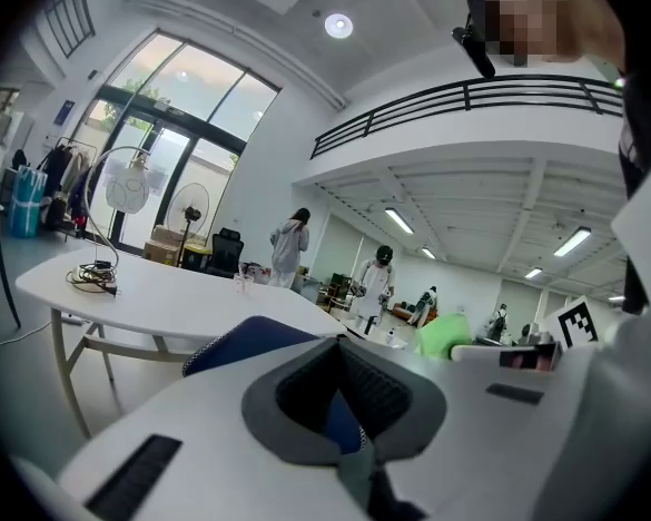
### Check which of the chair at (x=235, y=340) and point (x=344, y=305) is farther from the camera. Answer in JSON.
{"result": "point (x=344, y=305)"}

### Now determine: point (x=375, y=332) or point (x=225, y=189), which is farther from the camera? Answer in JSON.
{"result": "point (x=225, y=189)"}

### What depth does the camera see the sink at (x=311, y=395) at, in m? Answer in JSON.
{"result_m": null}

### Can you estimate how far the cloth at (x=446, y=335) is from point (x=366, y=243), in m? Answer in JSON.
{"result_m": 5.4}

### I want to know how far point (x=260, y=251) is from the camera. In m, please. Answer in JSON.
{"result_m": 3.3}

